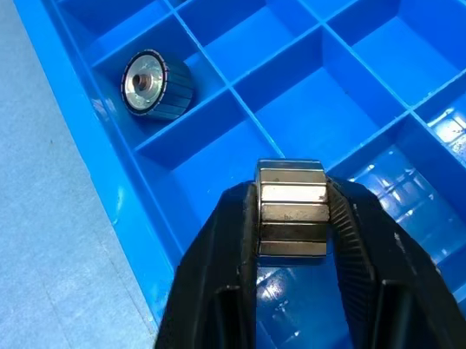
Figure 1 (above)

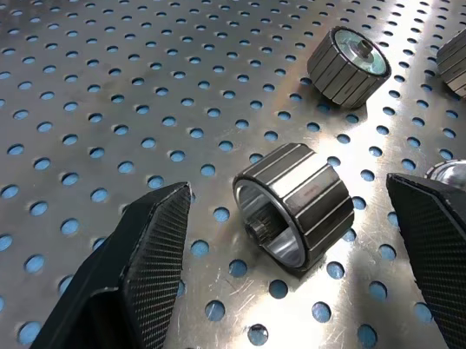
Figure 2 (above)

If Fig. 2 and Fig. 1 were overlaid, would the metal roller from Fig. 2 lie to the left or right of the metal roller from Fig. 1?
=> right
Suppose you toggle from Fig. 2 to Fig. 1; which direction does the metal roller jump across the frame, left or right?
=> left
